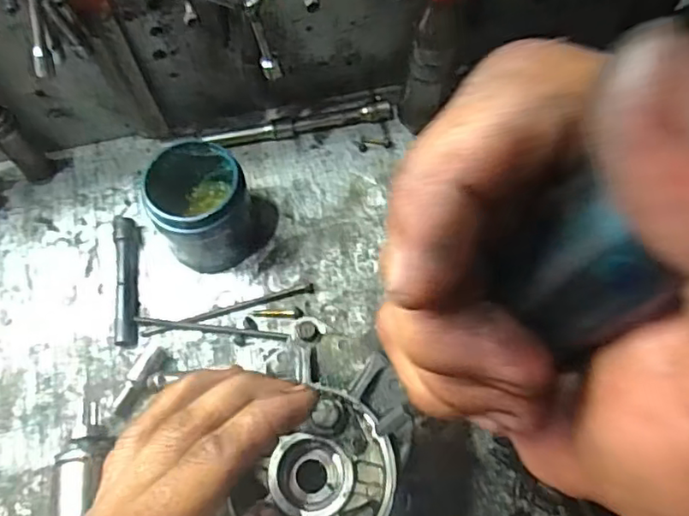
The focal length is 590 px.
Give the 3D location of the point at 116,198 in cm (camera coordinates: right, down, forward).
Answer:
(-25.0, -6.6, 63.0)

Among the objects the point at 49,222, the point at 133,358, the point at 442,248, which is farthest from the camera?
the point at 49,222

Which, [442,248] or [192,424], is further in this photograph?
[192,424]

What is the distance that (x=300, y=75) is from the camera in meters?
0.65

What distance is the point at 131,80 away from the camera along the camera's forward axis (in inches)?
22.46

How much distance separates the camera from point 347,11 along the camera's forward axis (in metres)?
0.57

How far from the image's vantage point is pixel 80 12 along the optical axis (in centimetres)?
49.7

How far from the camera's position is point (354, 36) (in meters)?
0.60

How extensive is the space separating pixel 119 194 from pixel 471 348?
0.59m

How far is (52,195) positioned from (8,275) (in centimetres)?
9.9

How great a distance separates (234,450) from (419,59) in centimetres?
45.0

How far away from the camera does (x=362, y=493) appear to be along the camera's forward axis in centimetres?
28.5

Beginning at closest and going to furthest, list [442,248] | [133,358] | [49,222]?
[442,248], [133,358], [49,222]

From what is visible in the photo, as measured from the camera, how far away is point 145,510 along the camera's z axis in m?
0.20

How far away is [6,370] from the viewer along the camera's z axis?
55.2cm

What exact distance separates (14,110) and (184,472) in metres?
0.53

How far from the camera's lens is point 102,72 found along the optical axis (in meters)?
0.56

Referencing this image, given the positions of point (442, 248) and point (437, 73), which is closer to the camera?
point (442, 248)

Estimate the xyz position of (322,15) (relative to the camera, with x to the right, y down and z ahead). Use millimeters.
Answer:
(-24, -240, 572)

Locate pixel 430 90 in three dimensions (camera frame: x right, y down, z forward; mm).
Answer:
(84, -169, 586)

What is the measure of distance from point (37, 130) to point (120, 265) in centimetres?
18.7

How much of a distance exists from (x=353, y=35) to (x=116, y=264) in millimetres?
337
